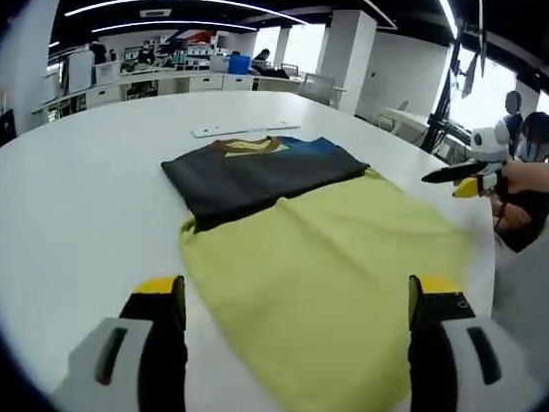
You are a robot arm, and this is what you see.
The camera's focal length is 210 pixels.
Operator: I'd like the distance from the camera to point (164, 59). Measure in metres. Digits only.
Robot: 3.96
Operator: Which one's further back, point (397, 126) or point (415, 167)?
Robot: point (397, 126)
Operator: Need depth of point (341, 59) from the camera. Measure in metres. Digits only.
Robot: 3.33
